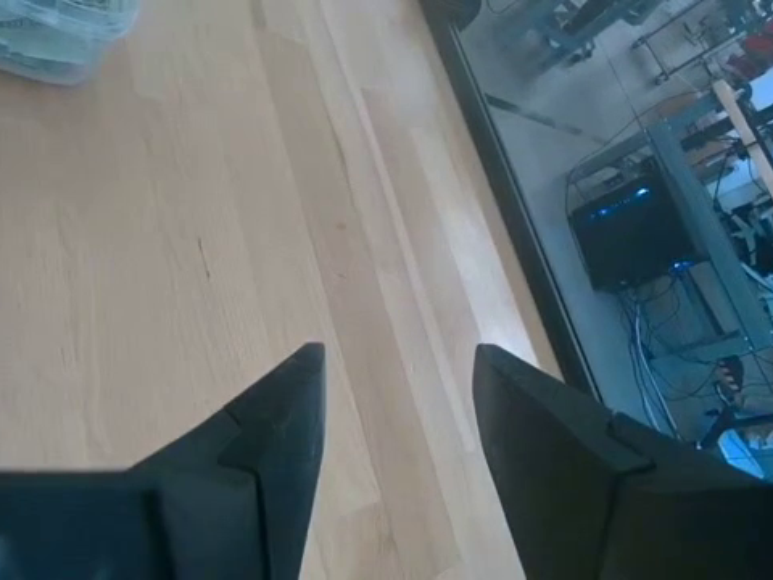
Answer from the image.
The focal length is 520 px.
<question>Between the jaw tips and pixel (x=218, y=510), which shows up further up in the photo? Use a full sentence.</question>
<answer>The jaw tips are further up in the photo.</answer>
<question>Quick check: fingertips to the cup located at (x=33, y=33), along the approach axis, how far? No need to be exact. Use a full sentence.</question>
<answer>In the pointing direction, the distance still to close between the jaws and the cup located at (x=33, y=33) is 14 cm.</answer>
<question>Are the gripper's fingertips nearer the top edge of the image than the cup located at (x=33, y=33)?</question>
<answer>No.</answer>
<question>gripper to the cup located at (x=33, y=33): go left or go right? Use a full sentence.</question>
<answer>Compared with the jaws, the cup located at (x=33, y=33) is off to the left.</answer>
